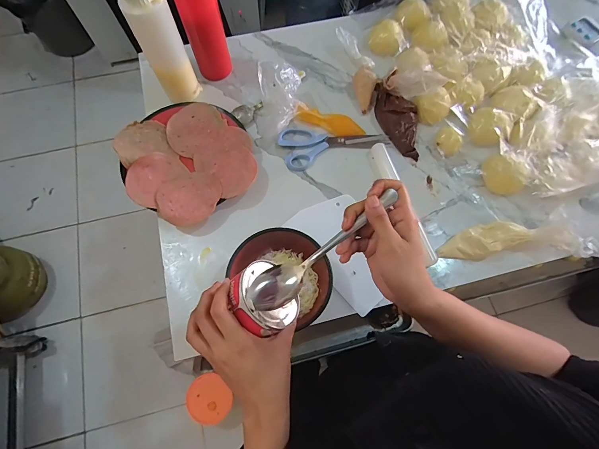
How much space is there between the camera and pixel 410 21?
643mm

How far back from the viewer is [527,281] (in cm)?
70.7

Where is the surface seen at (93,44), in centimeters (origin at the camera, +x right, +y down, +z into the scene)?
(-100.8, -87.9, 156.5)

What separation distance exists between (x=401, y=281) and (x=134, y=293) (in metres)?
1.308

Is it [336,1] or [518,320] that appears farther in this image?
[336,1]

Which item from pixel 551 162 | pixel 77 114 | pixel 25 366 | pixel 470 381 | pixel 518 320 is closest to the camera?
pixel 470 381

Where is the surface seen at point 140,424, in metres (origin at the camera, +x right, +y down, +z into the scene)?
(-0.594, 0.752, 1.200)

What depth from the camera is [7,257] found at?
1.159 meters

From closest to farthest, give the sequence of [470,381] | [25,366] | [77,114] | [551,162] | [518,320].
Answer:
[470,381]
[551,162]
[25,366]
[518,320]
[77,114]

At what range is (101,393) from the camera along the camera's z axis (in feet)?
3.989

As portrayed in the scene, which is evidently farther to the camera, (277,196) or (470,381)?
(277,196)

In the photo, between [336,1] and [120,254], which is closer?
[120,254]

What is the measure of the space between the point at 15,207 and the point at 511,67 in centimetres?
189.0

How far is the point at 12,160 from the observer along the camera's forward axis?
1.515 m

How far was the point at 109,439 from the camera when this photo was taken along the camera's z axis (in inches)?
45.90

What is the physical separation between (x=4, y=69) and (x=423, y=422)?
235.8 cm

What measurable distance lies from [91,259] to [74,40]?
3.530ft

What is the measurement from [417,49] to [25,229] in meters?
1.668

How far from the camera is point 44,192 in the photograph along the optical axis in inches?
58.34

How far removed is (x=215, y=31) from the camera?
55.8 centimetres

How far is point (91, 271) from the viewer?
132.9 cm

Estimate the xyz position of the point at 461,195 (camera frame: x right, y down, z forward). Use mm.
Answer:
(280, -50, 555)

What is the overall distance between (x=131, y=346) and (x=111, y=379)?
0.131 m
